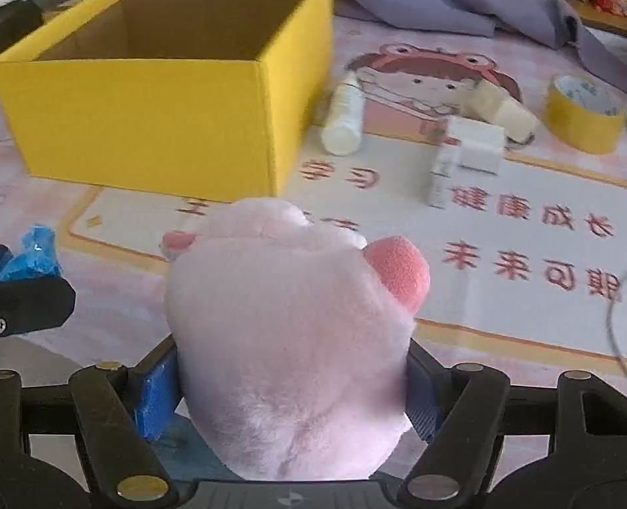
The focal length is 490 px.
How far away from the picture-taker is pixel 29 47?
1.131 ft

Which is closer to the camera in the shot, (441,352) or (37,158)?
(441,352)

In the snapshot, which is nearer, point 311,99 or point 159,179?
point 159,179

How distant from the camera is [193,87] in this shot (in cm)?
29.1

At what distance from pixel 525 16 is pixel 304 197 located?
0.443 m

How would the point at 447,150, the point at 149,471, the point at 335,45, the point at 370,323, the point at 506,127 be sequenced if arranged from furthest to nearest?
the point at 335,45 > the point at 506,127 > the point at 447,150 > the point at 370,323 > the point at 149,471

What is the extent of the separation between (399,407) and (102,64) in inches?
11.31

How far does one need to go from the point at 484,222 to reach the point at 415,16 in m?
0.363

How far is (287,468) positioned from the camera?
108 mm

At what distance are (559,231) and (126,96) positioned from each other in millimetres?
324

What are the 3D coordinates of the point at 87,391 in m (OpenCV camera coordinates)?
(-0.040, 0.025, 0.081)

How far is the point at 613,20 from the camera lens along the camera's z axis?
584 millimetres

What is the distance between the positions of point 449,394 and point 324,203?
274mm

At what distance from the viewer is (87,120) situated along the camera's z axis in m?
0.330

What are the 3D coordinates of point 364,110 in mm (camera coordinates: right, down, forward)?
(45, -125, 416)

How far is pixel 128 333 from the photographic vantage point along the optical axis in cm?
31.7

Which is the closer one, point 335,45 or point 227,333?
point 227,333

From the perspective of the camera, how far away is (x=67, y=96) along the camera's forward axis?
0.317 meters

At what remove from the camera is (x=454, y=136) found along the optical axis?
375 millimetres

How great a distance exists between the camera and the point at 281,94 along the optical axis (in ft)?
1.089

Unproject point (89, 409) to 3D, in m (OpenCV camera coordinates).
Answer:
(-0.037, 0.027, 0.075)

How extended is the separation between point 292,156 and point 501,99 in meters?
0.184

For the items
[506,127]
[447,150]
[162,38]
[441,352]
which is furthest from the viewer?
[162,38]
